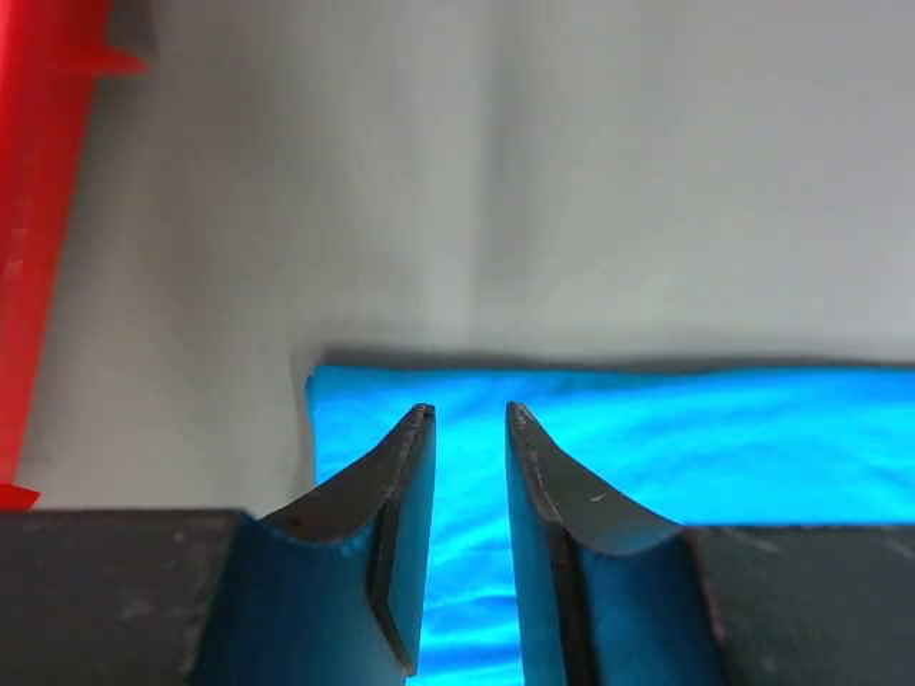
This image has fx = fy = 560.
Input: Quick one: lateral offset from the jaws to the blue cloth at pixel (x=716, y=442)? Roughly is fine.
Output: Right by 4 inches.
